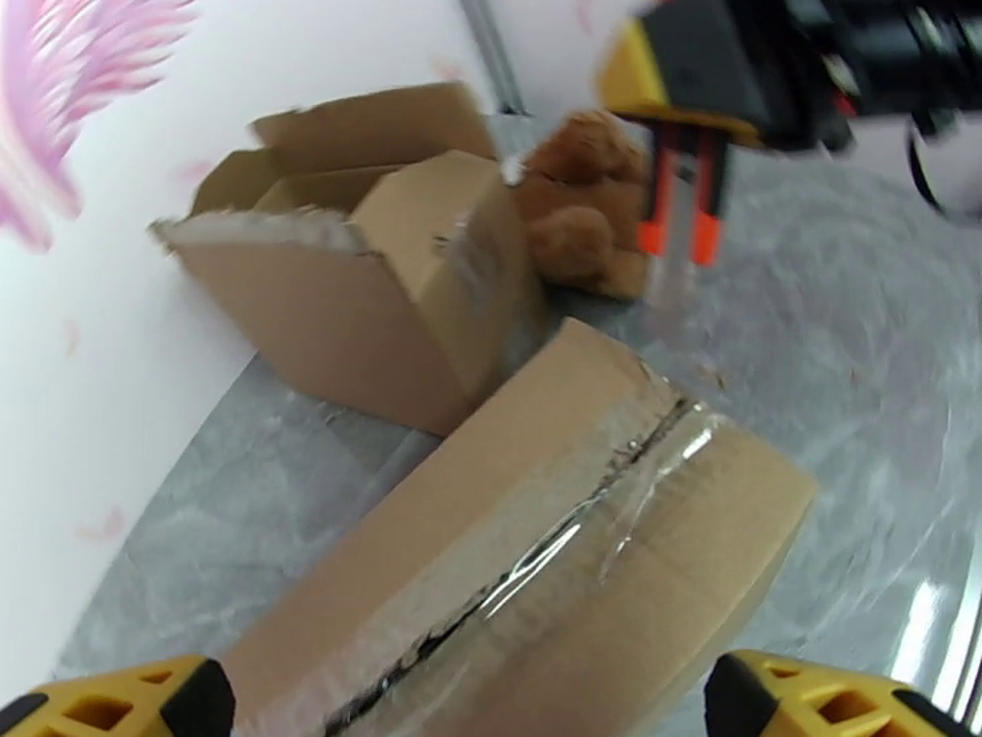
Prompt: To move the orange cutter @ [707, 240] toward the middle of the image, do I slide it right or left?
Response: Left

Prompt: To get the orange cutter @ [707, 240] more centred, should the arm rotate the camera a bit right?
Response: Yes

